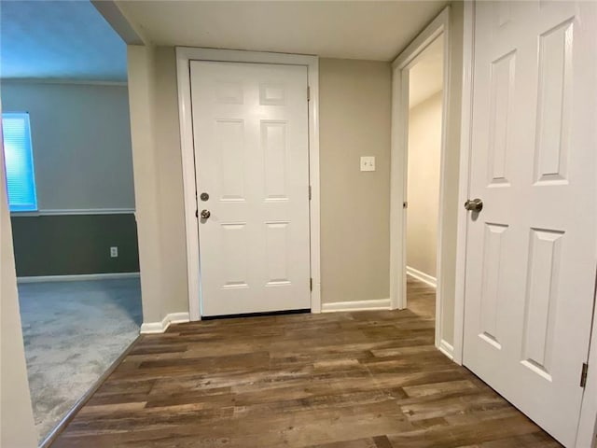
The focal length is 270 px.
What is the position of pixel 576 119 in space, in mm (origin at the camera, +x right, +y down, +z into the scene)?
(974, -367, 929)

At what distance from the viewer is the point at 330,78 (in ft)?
7.01

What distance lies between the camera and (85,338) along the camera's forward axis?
74.0 inches

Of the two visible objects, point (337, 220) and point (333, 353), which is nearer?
point (333, 353)

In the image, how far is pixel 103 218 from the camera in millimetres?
3318

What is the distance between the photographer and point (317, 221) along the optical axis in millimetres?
2211

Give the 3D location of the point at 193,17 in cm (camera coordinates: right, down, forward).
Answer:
(-64, -126, 162)

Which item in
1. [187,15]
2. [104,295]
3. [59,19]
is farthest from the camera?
[104,295]

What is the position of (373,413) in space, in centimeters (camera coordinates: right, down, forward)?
(33, 83, 116)

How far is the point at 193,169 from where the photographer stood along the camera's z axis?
6.66 feet

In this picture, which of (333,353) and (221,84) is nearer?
(333,353)

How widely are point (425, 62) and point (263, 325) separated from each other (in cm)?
249

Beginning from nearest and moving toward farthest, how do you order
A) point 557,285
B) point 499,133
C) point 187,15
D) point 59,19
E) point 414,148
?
point 557,285 < point 499,133 < point 187,15 < point 59,19 < point 414,148

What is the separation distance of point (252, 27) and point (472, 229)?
1.82 meters

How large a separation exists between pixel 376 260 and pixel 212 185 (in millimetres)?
1505

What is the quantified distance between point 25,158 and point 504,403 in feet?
16.2

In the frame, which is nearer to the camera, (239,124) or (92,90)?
(239,124)

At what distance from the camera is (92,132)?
10.6 ft

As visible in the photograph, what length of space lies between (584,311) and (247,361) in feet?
5.02

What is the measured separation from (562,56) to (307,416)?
1.72m

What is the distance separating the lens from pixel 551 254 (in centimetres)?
102

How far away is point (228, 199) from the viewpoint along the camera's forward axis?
6.88ft

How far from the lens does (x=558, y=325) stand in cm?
101
